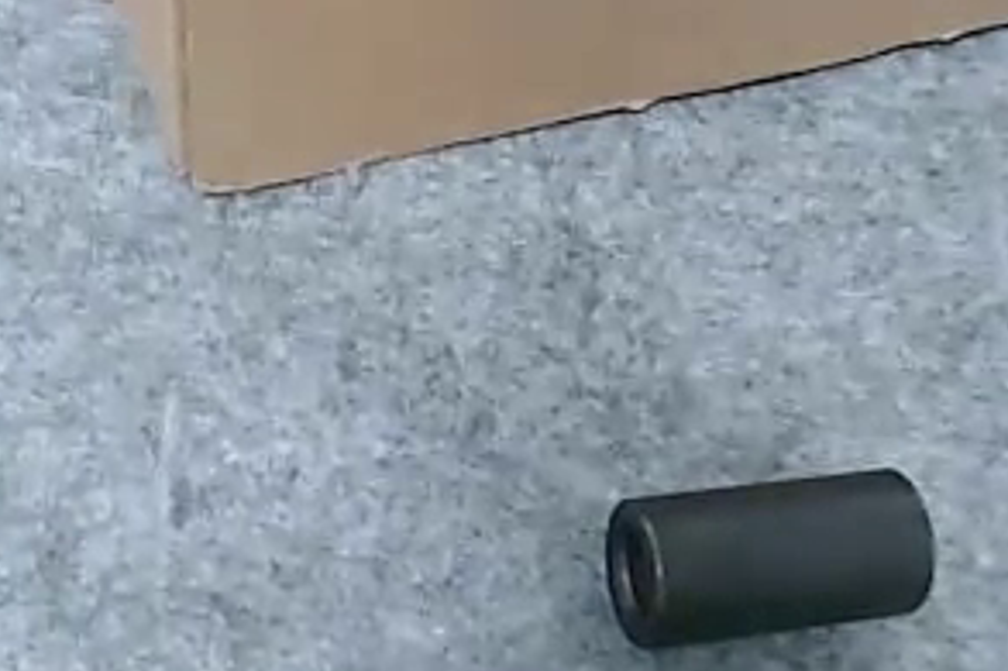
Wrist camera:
Measure the width of the sleeve from the image. I need it in centimeters. Digits only.
Answer:
1.8
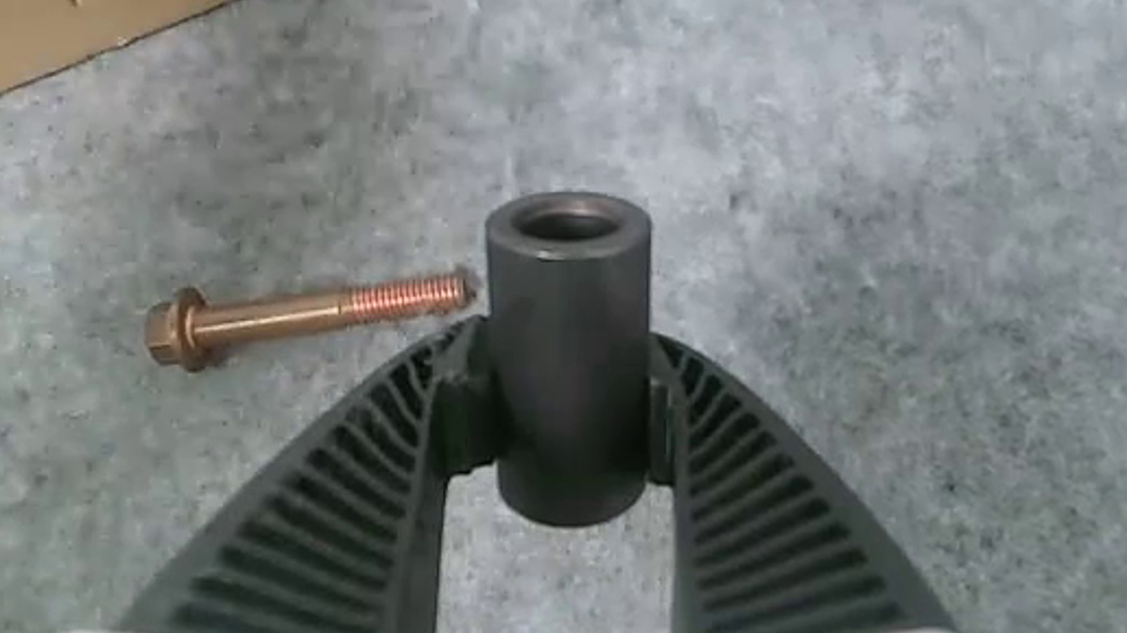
Measure the width of the black sleeve from the image. I need it in centimeters. Digits only.
Answer:
1.9
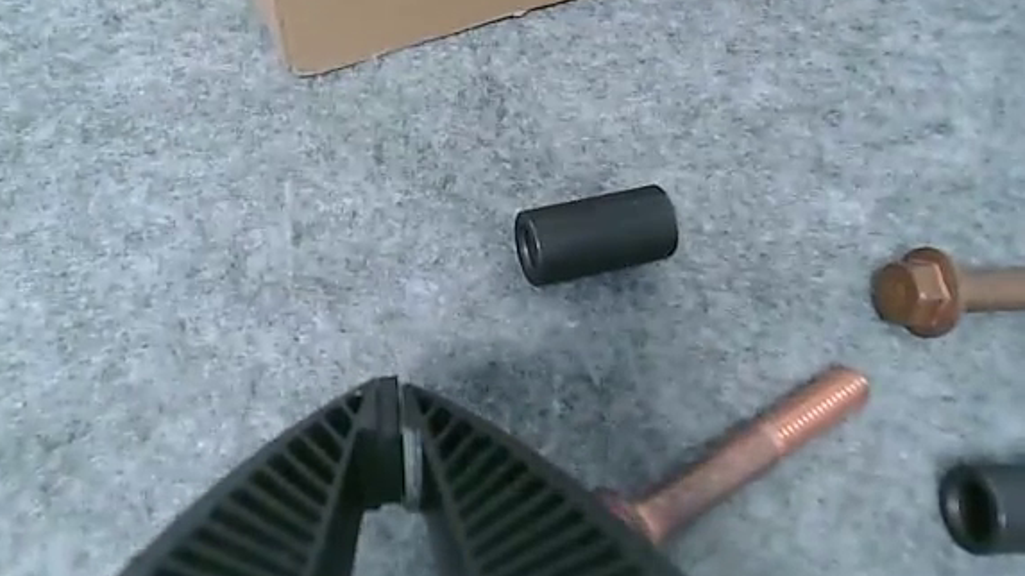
Measure the width of the loose black sleeve from the image. I need it in centimeters. Digits only.
Answer:
1.8
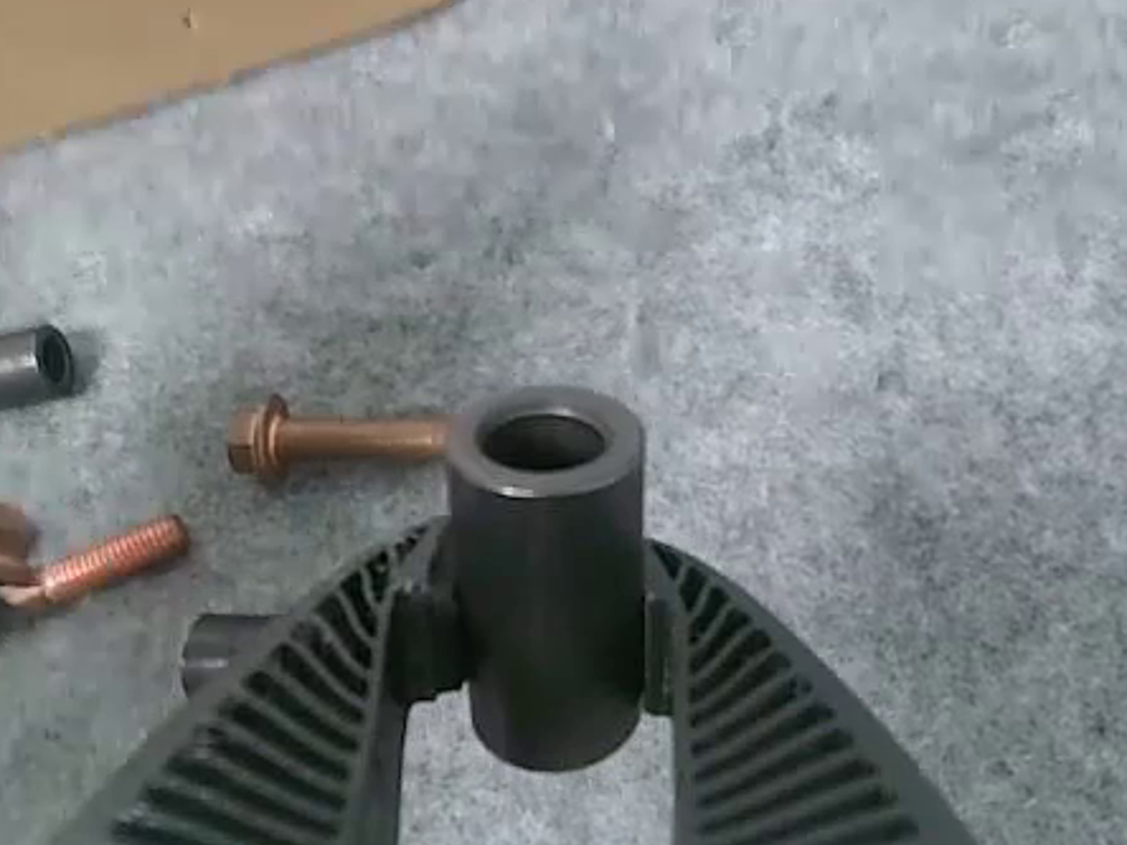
Measure the width of the held sleeve from the image. I need it in centimeters. Digits only.
Answer:
1.9
